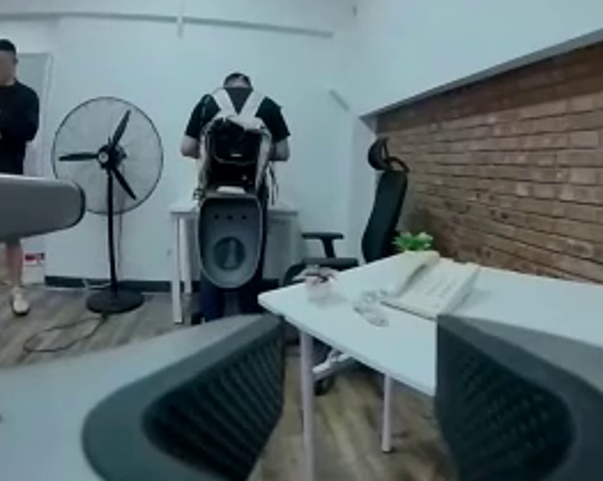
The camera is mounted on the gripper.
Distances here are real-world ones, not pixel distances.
The vector from point (530, 113) to point (261, 254) has a length of 1.39 m.
Point (530, 113) sits 1.02 m from the camera.
The range from the camera to point (408, 127) is 2.02 m.
